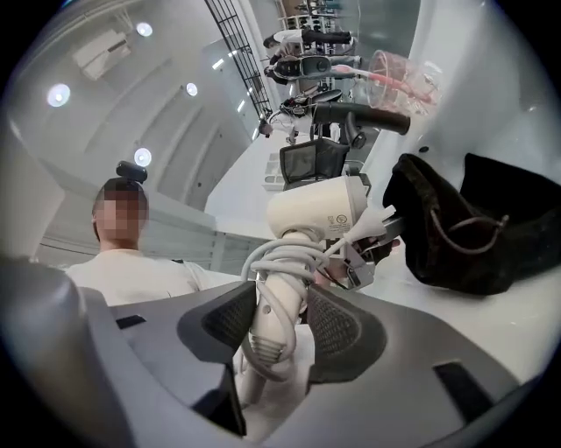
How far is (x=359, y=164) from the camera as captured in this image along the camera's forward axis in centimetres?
155.4

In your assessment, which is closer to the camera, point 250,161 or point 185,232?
point 185,232

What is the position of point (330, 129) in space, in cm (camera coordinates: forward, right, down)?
(109.7, 46.8, -87.8)

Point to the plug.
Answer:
[383, 216]

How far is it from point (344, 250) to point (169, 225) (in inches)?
93.01

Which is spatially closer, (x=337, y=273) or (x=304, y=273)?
(x=304, y=273)

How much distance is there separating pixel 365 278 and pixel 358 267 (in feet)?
0.110

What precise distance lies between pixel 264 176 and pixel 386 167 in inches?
130.88

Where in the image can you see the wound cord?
(266, 263)

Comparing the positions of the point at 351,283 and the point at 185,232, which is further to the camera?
the point at 185,232

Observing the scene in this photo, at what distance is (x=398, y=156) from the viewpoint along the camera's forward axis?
21.3 cm

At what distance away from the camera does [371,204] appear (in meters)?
0.390

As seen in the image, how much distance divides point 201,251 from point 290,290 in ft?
9.319

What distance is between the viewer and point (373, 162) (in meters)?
0.329

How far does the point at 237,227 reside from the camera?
89.40 inches

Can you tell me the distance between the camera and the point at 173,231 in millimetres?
1771

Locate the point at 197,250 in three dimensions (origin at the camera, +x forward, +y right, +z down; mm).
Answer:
(2277, -1637, 602)

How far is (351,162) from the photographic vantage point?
160.6cm

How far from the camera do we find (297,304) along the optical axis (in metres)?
0.099
